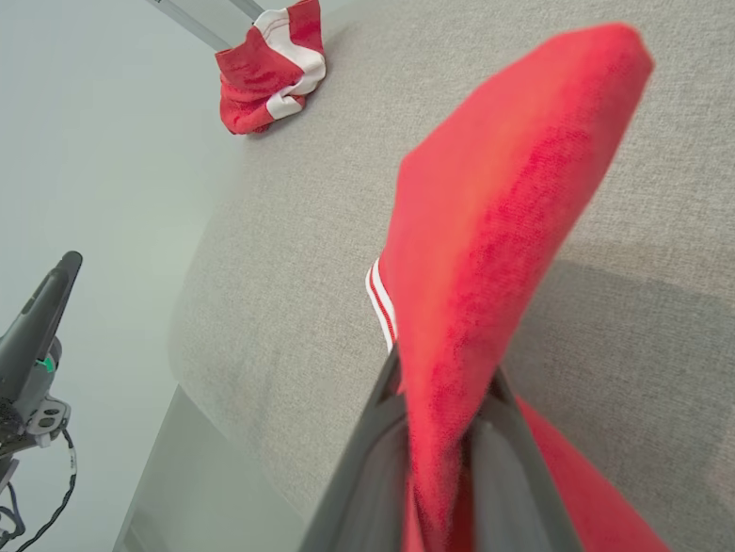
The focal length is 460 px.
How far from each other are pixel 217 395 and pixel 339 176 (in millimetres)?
236

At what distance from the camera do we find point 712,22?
0.211 m

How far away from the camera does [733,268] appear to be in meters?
0.171

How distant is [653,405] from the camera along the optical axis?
17.8cm

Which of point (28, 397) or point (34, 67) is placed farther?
point (34, 67)

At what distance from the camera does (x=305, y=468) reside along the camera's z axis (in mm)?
339

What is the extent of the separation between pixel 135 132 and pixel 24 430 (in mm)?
803

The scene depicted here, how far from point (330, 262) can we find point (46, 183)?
803 millimetres

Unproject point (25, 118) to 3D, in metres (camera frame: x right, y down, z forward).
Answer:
(-0.604, -0.279, 0.889)

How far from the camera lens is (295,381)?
0.367 meters

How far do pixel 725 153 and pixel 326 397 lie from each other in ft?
0.907

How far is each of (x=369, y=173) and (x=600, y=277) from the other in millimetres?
205

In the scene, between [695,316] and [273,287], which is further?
[273,287]

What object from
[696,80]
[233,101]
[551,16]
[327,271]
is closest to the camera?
[696,80]

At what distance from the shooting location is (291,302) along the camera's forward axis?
394mm

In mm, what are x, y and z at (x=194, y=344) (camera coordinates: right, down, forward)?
(-182, 73, 512)

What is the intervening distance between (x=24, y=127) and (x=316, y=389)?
2.829 ft

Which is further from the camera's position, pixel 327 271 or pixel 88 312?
pixel 88 312

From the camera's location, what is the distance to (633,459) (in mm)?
178

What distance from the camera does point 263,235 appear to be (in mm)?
459

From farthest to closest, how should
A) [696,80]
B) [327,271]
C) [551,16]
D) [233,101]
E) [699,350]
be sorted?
[233,101]
[327,271]
[551,16]
[696,80]
[699,350]

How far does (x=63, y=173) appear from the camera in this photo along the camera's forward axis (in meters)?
0.934

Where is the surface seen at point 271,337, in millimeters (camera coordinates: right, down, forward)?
(-80, 53, 405)
